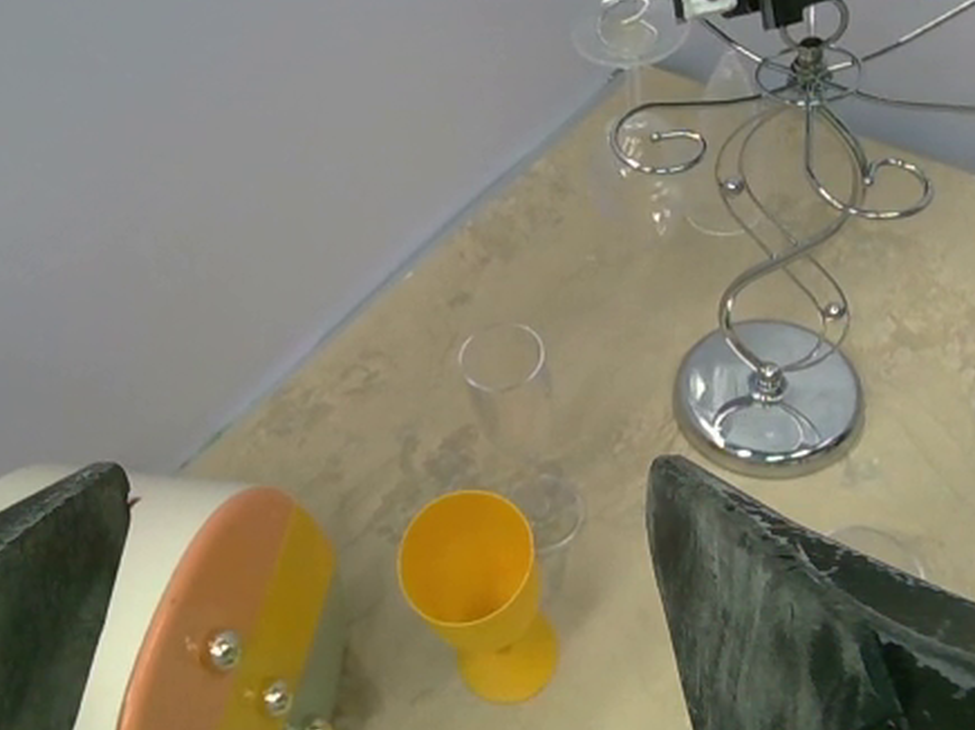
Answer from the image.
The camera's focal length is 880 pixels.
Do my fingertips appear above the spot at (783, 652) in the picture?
Yes.
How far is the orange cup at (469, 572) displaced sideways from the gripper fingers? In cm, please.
3.4 cm to the right.
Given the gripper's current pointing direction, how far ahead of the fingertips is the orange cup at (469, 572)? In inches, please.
About 7.4 in along the axis.
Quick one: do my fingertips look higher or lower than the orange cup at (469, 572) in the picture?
In the picture, the fingertips appear higher than the orange cup at (469, 572).
